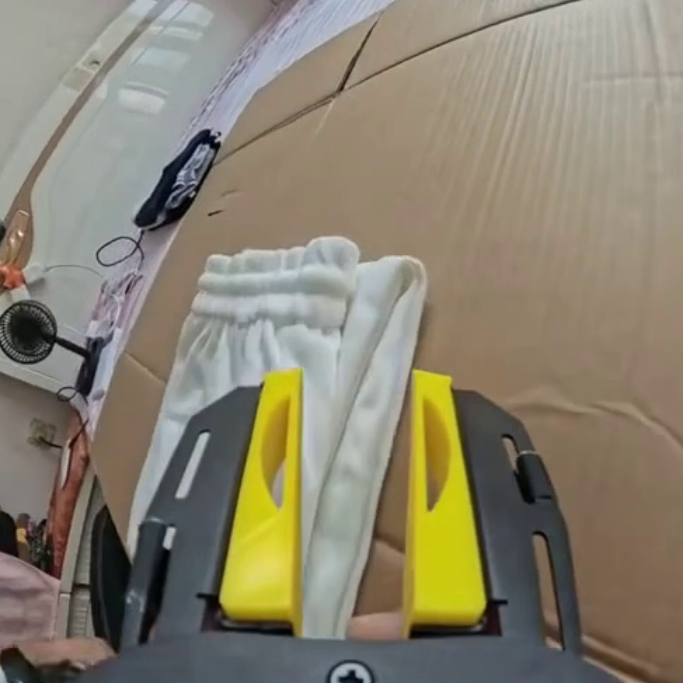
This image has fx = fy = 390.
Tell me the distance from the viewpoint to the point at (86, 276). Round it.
Around 255 cm.
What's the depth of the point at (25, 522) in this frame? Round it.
Around 260 cm.
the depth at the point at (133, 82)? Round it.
Around 273 cm.
